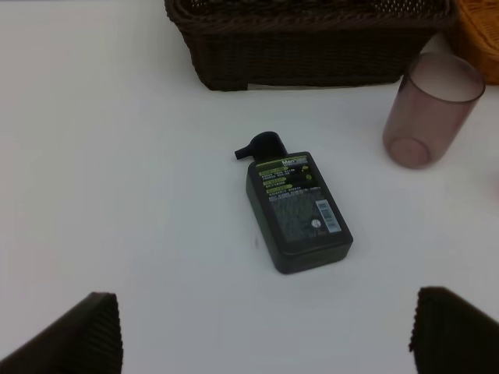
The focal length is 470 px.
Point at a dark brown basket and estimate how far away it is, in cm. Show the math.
Position in the image: (312, 47)
Opposite edges: (186, 45), (424, 45)
Size in the image = 424 − 186 = 238 px
Actual size ≈ 24.6 cm
Distance from the camera = focal length × actual size / size in the image = 470 × 24.6 / 238 = 48.6 cm
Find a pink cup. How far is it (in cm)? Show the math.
Position in the image: (430, 109)
Opposite edges: (394, 162), (460, 58)
Size in the image = √((460 − 394)² + (162 − 58)²) = 123 px
Actual size ≈ 11.3 cm
Distance from the camera = focal length × actual size / size in the image = 470 × 11.3 / 123 = 43.2 cm
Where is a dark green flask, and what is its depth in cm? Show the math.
Position in the image: (295, 211)
Opposite edges: (255, 215), (327, 186)
Size in the image = √((327 − 255)² + (215 − 186)²) = 78 px
Actual size ≈ 6.7 cm
Distance from the camera = focal length × actual size / size in the image = 470 × 6.7 / 78 = 40.4 cm
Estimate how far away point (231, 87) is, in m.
0.53
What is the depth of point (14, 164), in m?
0.46
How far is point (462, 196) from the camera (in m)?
0.47
